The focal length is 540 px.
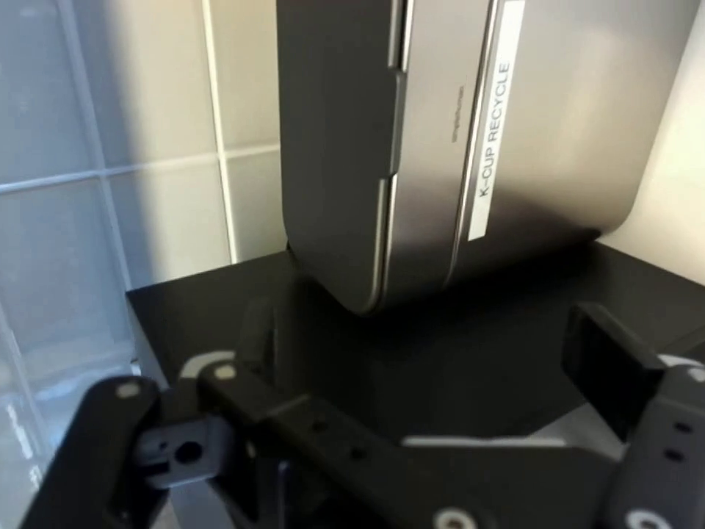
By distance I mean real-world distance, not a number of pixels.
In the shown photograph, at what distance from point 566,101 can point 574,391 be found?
0.500 feet

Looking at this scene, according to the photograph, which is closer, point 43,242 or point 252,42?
point 43,242

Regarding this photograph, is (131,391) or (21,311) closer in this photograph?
(131,391)

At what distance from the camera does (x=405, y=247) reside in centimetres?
28.2

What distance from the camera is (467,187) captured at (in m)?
0.286

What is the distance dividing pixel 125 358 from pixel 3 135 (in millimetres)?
232

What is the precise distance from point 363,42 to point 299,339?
15.6 centimetres

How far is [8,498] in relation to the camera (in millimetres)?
506

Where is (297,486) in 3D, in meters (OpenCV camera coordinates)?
(-0.010, 0.040, 0.097)

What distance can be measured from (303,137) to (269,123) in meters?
0.201

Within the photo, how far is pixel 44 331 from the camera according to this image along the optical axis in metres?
0.463

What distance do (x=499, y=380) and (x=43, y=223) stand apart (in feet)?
1.223

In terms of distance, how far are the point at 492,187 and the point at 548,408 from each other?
0.116 metres

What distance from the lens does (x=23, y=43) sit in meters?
0.375

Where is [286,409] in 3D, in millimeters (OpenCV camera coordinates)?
(-12, 26, 95)

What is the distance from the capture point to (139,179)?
457mm

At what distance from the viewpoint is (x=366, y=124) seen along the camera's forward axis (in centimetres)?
25.7

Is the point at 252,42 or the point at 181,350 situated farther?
the point at 252,42

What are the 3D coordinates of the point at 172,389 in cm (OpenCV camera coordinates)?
(-3.9, 2.7, 11.6)

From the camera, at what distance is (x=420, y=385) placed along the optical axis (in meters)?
0.268

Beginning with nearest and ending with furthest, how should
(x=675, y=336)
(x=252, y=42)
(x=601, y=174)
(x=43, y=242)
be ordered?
(x=675, y=336), (x=601, y=174), (x=43, y=242), (x=252, y=42)

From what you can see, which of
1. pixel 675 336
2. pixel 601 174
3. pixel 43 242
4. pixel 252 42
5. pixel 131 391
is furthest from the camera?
pixel 252 42

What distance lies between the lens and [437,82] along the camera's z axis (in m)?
0.247
